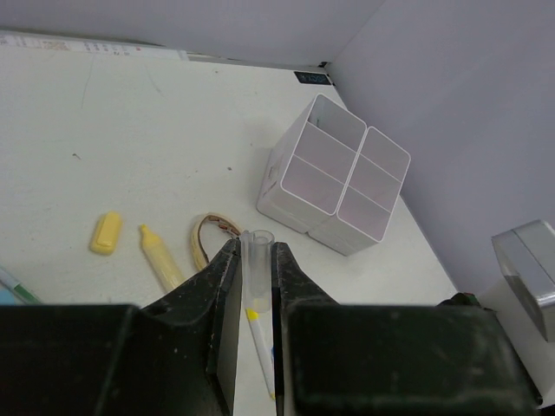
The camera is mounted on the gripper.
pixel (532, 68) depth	0.58 m
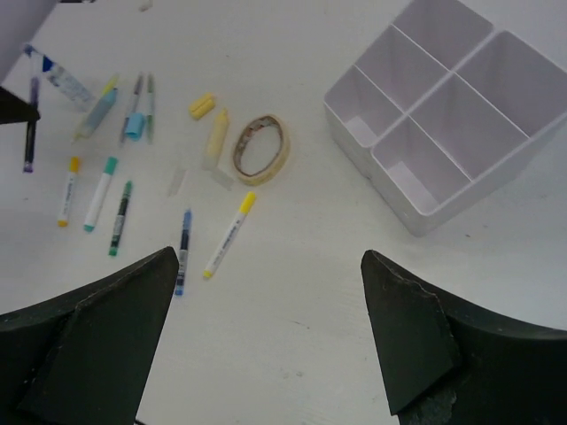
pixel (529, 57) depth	0.30 m
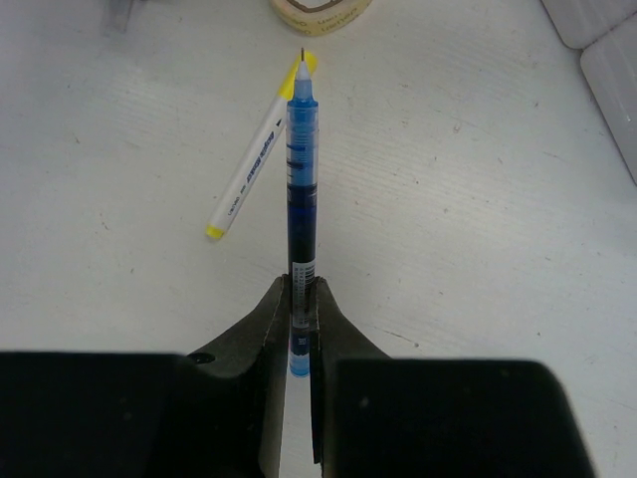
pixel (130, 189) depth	0.25 m
